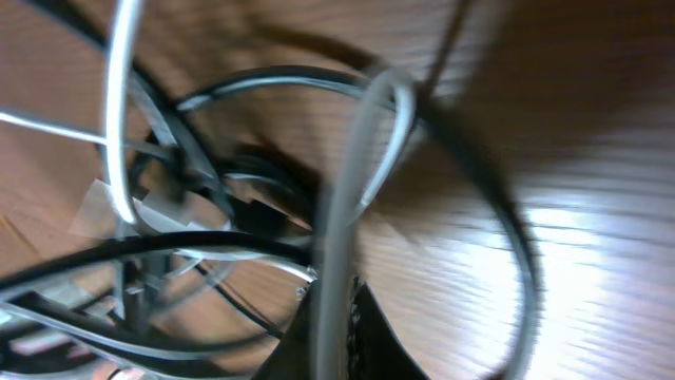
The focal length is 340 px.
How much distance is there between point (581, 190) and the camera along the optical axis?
7.0 centimetres

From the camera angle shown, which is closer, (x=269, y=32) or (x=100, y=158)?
(x=269, y=32)

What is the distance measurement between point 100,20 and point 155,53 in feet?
0.096

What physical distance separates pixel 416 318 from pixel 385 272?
0.90 inches

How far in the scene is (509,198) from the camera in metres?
0.079

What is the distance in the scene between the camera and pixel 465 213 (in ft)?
0.289

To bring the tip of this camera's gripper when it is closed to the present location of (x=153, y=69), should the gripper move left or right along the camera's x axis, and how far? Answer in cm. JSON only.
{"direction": "left", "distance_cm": 6.6}

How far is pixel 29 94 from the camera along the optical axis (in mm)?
208

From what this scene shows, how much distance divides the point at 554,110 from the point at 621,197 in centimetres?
2.2

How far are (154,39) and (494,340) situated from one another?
0.491 feet

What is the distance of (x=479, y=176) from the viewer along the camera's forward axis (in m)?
0.081

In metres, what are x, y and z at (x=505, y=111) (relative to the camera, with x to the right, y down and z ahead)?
(0.035, -0.016, 0.069)

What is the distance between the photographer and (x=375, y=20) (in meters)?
0.073

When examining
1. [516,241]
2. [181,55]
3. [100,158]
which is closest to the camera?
[516,241]

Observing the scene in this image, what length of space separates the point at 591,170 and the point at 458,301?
0.058 meters

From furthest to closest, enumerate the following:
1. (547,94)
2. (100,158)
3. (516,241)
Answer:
(100,158) → (516,241) → (547,94)

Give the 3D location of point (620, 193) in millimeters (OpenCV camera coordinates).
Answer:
(56, 1, 66)

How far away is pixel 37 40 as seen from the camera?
0.162m

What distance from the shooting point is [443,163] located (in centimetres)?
8.4

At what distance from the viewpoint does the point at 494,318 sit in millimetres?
104

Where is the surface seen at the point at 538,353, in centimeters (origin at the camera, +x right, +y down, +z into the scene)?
(6.1, 5.0, 10.2)

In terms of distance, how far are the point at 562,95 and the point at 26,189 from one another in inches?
19.81

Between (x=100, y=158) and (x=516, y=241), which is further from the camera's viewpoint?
(x=100, y=158)

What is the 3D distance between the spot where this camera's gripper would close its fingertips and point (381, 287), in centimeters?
3.6

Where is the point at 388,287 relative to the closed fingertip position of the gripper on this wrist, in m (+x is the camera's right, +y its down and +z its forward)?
(0.020, 0.001, 0.029)

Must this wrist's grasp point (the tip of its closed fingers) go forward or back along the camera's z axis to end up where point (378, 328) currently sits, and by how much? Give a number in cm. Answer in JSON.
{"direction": "back", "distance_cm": 2.9}
